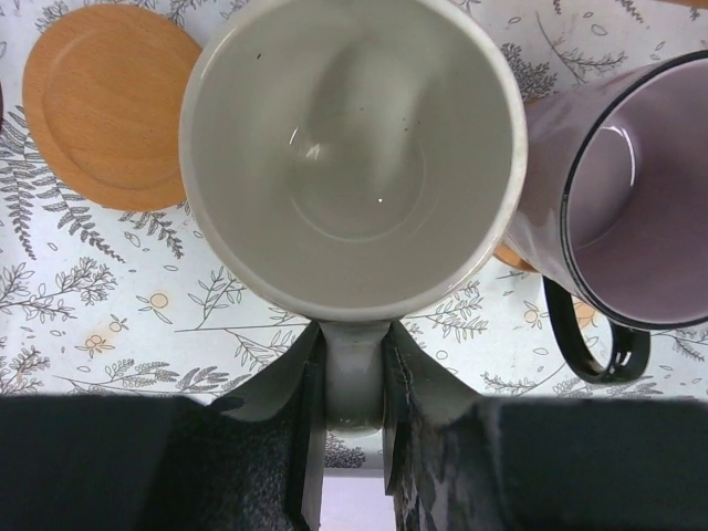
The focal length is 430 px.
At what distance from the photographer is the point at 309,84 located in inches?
5.12

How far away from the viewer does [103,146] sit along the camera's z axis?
199 millimetres

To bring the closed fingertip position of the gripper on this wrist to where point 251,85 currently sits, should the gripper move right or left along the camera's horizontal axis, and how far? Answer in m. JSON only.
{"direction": "left", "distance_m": 0.027}

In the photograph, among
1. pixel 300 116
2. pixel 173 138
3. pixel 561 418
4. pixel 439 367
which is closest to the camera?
pixel 561 418

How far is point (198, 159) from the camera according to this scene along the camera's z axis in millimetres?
98

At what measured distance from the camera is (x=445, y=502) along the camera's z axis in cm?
6.2

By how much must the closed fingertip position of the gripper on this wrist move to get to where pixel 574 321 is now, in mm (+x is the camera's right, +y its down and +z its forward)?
(103, 6, 55)

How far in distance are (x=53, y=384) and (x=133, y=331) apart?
0.05 m

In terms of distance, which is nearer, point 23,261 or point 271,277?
point 271,277

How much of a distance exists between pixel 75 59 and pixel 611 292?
0.25 meters

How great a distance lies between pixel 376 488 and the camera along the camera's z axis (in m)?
0.26

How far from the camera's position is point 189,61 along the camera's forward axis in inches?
7.61

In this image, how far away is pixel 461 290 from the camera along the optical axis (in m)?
0.24

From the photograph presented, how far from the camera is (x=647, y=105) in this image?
17.4cm

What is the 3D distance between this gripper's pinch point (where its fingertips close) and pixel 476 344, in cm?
12.1

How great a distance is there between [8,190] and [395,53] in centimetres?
19.9

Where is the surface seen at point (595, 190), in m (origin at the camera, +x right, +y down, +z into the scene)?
(0.120, -0.040, 0.218)

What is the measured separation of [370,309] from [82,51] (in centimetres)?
18.3

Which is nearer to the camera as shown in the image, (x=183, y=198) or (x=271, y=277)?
(x=271, y=277)

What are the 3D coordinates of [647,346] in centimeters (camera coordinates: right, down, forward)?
(11.0, 2.9, 16.2)

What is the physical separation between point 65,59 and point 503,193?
0.20 metres

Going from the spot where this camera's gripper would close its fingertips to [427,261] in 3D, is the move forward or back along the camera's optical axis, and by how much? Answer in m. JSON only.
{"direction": "back", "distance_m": 0.032}

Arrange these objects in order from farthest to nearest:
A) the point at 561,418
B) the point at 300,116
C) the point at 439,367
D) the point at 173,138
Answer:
the point at 173,138 > the point at 300,116 > the point at 439,367 > the point at 561,418

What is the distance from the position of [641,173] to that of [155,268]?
9.70 inches

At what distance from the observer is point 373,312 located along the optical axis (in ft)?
0.34

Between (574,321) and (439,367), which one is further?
(574,321)

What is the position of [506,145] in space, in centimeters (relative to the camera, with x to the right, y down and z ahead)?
(3.5, -2.9, 10.1)
